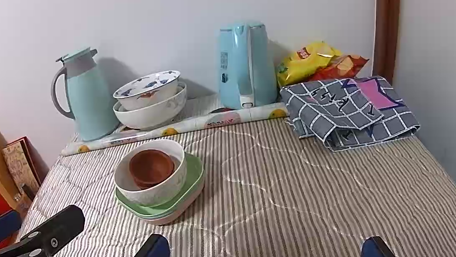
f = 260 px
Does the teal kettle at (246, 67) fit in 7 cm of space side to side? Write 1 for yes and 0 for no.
0
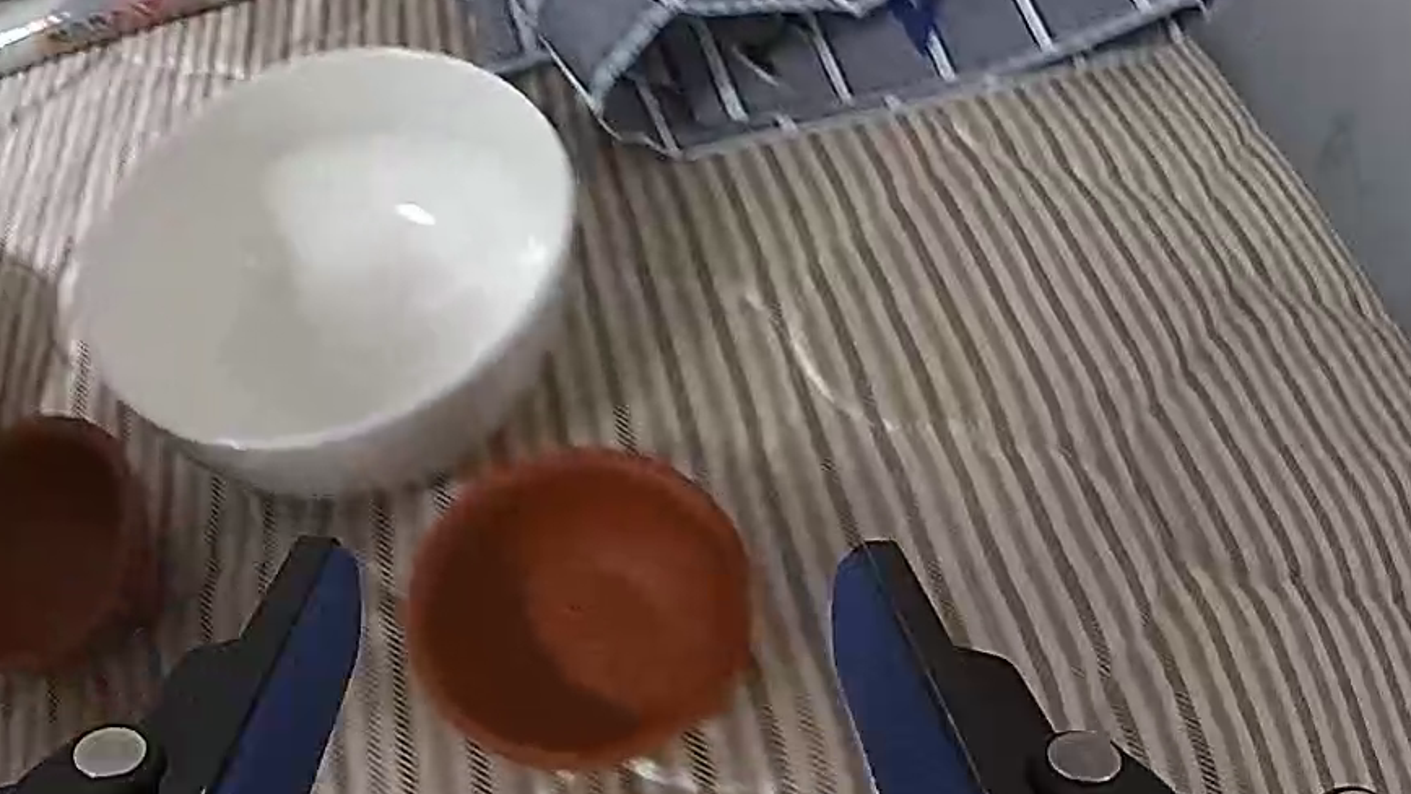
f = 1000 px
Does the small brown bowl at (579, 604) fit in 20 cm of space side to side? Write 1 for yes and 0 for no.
1
